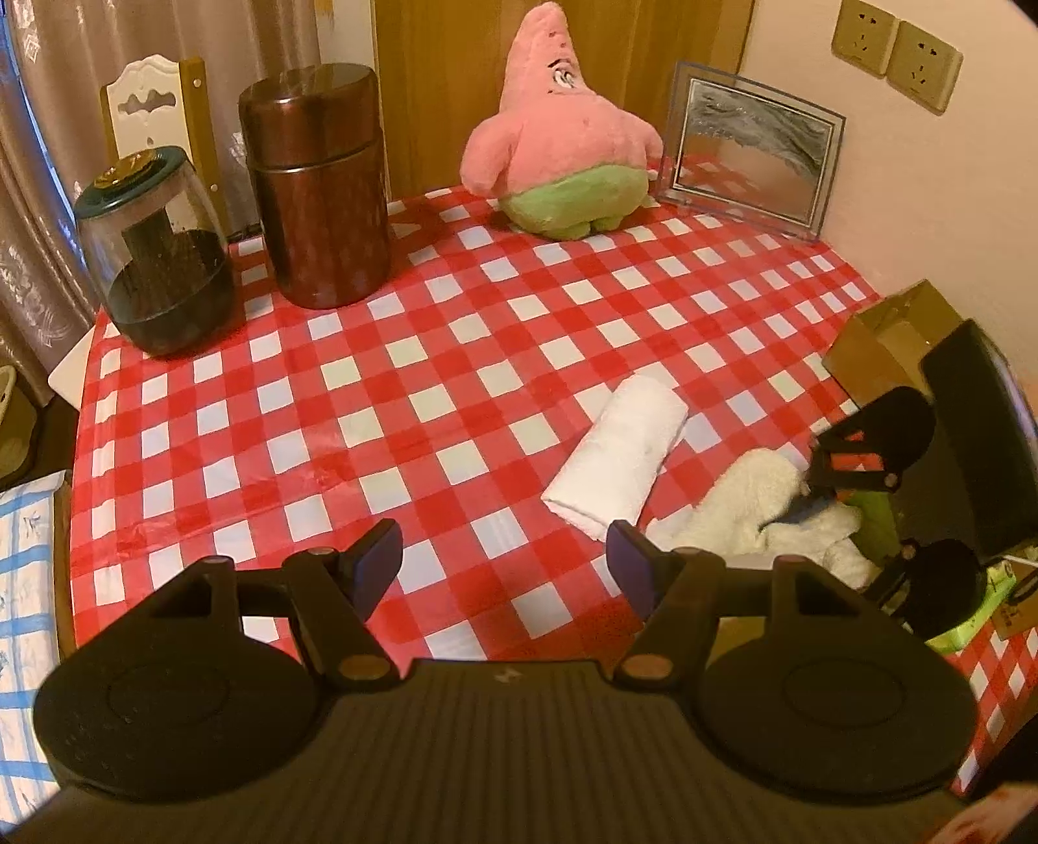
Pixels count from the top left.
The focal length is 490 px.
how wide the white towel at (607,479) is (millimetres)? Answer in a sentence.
The real-world width of the white towel at (607,479) is close to 54 millimetres.
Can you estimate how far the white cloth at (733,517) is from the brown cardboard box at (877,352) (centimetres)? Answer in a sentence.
The vector from the brown cardboard box at (877,352) to the white cloth at (733,517) has a length of 21.4 centimetres.
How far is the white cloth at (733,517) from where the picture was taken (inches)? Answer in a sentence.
The distance from the camera to the white cloth at (733,517) is 10.4 inches.
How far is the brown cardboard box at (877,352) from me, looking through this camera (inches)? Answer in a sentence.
In camera coordinates, the brown cardboard box at (877,352) has a depth of 12.5 inches.
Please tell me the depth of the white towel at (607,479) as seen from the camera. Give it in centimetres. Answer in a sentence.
The camera is separated from the white towel at (607,479) by 29.4 centimetres.
